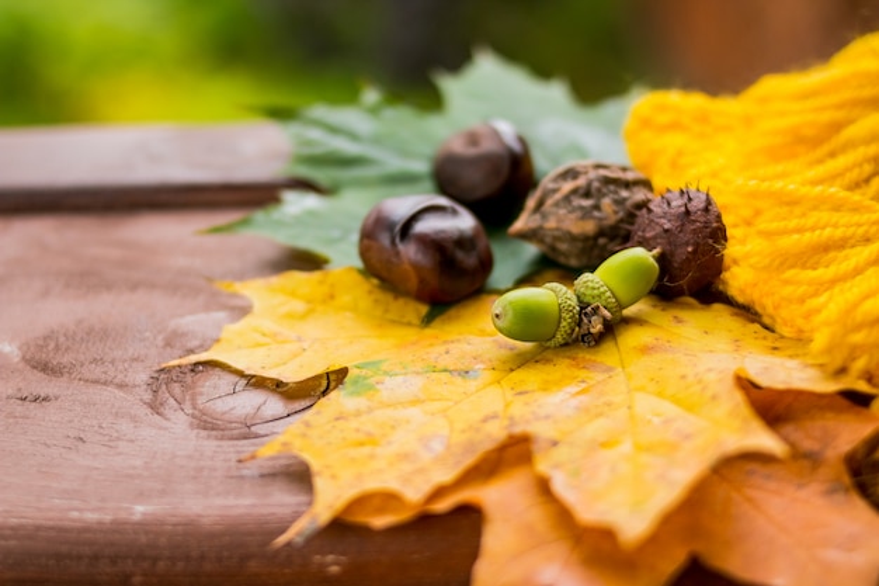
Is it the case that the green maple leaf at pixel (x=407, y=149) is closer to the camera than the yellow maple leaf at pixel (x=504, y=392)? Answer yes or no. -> no
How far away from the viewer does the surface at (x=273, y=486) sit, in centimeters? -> 28.5 cm
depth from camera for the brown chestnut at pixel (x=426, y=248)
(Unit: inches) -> 13.4 in
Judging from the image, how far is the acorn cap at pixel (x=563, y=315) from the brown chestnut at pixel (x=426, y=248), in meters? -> 0.045 m
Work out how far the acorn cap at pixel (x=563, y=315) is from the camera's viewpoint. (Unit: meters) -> 0.312 m
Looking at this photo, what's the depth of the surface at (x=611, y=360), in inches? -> 12.1 in
